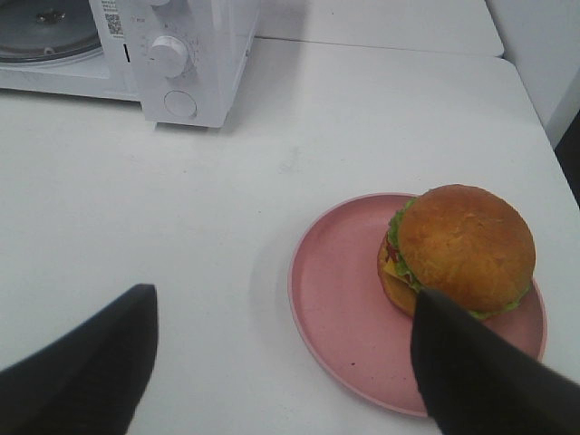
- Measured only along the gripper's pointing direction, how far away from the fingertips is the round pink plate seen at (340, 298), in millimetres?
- 239mm along the approach axis.
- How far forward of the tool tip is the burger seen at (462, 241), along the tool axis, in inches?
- I'd say 7.7in.
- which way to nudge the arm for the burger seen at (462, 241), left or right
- right
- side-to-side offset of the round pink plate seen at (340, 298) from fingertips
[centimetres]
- 4.8cm to the right or so.
